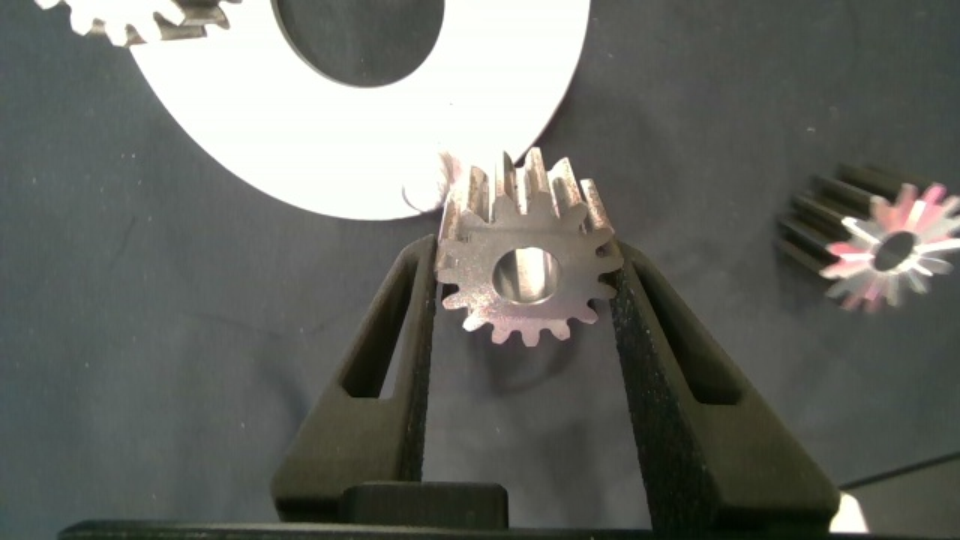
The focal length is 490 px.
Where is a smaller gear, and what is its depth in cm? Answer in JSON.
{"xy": [479, 282], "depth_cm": 10.9}
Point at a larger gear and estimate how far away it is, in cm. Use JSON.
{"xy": [882, 245], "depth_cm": 16.7}
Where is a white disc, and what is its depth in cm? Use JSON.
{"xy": [375, 143], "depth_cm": 15.9}
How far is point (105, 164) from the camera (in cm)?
16.2
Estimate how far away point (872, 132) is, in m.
0.181
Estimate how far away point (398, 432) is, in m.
0.071
